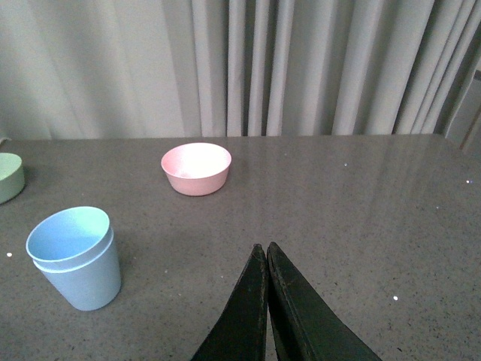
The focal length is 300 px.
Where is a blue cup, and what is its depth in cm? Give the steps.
Position in the image: (71, 246)
Opposite edges: (57, 213), (103, 305)
Size in pixels = √((103 − 57)² + (305 − 213)²) = 103 px
True size ≈ 11.3 cm
Distance = focal length × true size / size in pixels = 300 × 11.3 / 103 = 32.9 cm
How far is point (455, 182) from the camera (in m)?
0.535
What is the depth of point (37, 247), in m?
0.293
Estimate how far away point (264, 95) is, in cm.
64.8
